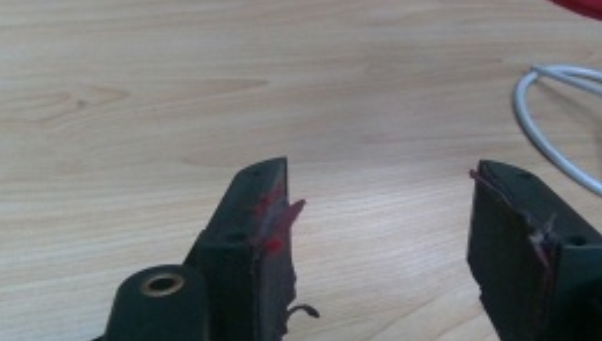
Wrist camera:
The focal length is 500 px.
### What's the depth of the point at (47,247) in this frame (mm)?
188

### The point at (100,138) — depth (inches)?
9.0

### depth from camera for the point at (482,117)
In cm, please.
29.5

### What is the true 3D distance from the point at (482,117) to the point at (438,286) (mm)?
132

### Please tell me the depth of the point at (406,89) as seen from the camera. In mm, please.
300

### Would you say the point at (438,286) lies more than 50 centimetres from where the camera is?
No

